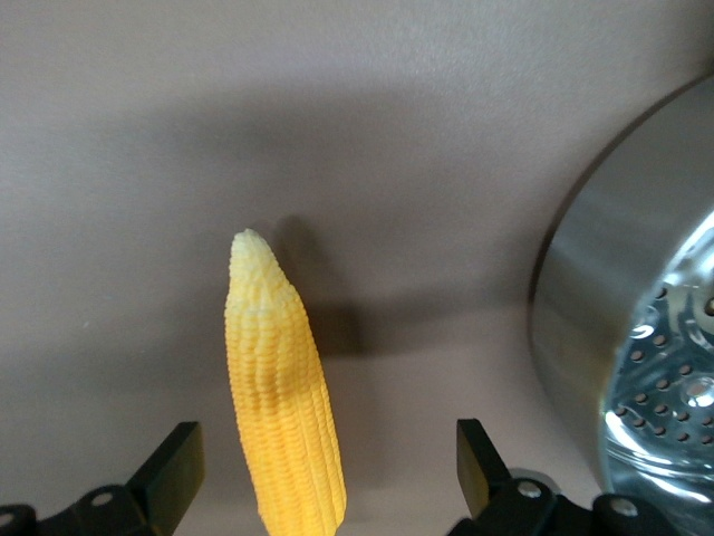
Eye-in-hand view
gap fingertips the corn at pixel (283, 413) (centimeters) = 4
